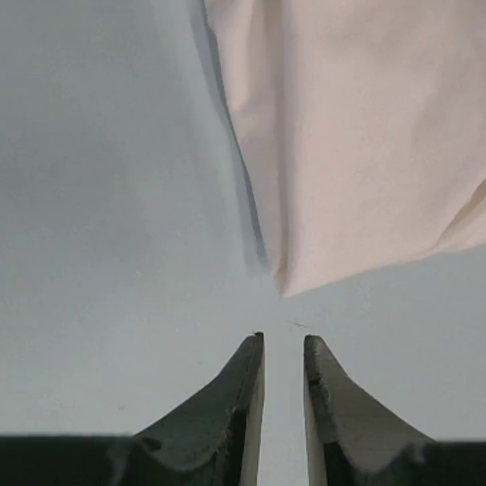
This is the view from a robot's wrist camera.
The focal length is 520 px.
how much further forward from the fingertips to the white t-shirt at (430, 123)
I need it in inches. 3.6 inches.
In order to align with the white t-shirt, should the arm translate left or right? Right.
